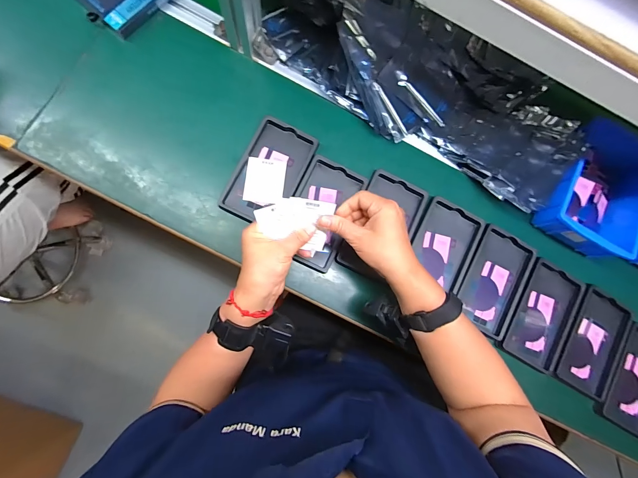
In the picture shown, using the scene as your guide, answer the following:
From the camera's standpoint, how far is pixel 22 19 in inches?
17.39

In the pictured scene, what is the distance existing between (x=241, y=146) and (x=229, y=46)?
170 mm

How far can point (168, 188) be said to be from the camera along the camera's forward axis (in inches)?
17.24

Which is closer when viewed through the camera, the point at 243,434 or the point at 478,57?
the point at 243,434

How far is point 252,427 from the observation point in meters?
0.27

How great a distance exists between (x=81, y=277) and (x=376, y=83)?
1129mm

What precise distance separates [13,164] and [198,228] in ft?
1.65

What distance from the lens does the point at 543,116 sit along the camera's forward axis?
47.7cm

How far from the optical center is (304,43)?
0.48 metres

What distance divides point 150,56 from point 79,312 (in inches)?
38.09

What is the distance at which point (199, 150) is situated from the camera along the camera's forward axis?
17.45 inches

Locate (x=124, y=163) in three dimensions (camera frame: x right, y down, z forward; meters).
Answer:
(-0.282, -0.109, 0.435)

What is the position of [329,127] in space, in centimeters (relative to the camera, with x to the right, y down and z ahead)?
(1.6, -17.7, 47.9)

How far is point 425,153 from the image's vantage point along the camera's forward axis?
0.50 metres

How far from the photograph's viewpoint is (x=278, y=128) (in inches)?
18.24

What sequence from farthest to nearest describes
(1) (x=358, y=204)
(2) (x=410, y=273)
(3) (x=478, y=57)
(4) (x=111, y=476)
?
1. (3) (x=478, y=57)
2. (1) (x=358, y=204)
3. (2) (x=410, y=273)
4. (4) (x=111, y=476)

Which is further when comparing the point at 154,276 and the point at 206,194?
the point at 154,276

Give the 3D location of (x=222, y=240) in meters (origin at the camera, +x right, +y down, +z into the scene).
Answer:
(-0.141, 0.002, 0.441)

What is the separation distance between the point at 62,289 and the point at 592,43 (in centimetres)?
135.9

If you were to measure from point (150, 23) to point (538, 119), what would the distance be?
0.62 metres

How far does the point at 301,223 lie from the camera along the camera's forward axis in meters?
0.37

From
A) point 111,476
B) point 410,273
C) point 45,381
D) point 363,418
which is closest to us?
point 111,476

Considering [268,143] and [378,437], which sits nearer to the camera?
[378,437]
